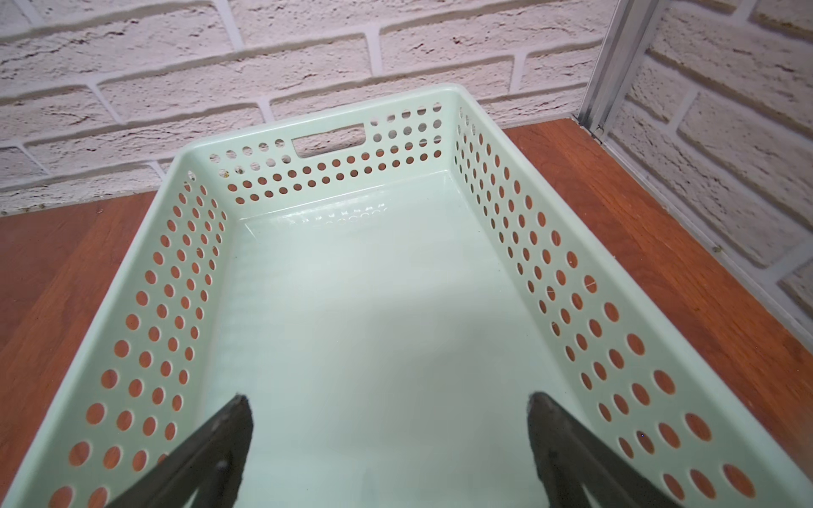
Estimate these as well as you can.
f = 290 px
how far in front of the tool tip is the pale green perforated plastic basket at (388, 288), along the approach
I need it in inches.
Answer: 5in.
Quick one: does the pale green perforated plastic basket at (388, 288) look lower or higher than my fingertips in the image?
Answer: Higher.
